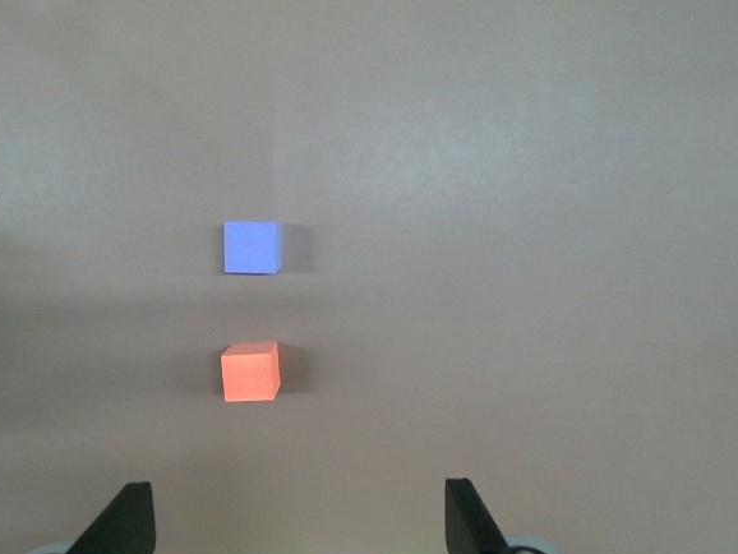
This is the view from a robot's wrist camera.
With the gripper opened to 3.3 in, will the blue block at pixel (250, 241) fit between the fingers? yes
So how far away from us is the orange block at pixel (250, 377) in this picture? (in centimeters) 61.5 cm
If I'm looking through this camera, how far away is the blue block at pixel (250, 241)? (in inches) 23.0 in
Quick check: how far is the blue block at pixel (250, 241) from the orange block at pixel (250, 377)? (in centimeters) 16.7 cm
